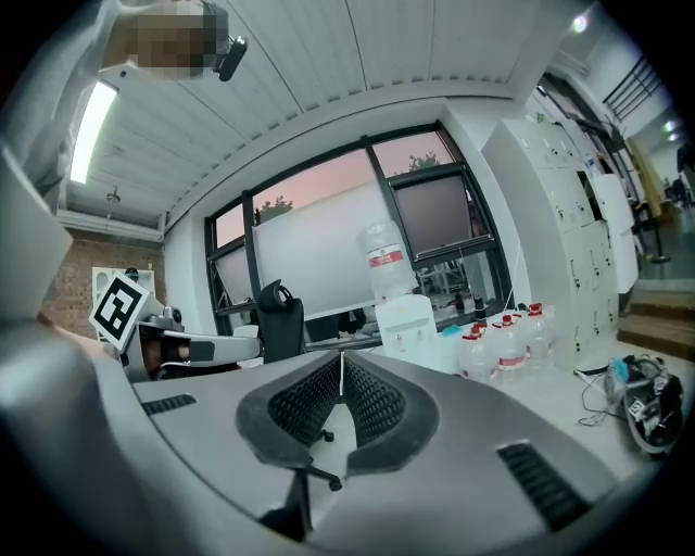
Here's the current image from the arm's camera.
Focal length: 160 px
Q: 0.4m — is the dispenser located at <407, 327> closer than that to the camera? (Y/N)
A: N.
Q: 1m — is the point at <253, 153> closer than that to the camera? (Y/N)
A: N.
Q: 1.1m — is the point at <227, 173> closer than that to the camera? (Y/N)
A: N.
